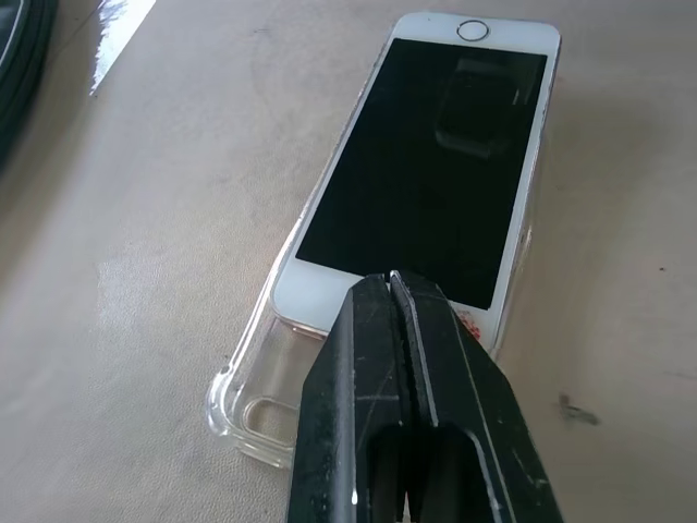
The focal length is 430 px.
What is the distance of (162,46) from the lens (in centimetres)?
18.9

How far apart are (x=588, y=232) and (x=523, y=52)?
0.061m

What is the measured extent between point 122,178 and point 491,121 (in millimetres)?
122

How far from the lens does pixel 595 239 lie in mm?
111

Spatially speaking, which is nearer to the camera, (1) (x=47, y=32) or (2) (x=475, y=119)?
(2) (x=475, y=119)

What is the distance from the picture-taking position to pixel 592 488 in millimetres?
81

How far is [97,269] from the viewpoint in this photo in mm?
126

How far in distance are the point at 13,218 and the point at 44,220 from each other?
1.2 centimetres

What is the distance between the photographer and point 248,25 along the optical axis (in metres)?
0.190

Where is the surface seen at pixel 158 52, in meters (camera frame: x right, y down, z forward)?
(-0.083, -0.092, 0.186)

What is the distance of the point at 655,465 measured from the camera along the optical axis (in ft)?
0.270

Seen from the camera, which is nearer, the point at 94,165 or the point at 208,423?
the point at 208,423

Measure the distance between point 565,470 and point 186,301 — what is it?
0.321ft

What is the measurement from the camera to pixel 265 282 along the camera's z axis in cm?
11.6

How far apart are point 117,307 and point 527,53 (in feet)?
0.468

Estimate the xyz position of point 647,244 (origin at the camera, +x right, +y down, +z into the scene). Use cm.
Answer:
(7.6, -0.5, 10.9)

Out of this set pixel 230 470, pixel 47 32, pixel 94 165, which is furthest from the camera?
pixel 47 32

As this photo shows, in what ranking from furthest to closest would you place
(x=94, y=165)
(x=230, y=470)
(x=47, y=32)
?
(x=47, y=32) → (x=94, y=165) → (x=230, y=470)

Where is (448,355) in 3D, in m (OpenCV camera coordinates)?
(0.015, 0.014, 0.065)

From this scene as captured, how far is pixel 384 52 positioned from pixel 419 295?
9.4cm

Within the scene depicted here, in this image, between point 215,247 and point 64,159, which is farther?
point 64,159

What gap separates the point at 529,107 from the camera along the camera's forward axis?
12.3 cm

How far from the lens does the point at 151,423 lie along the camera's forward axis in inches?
3.95
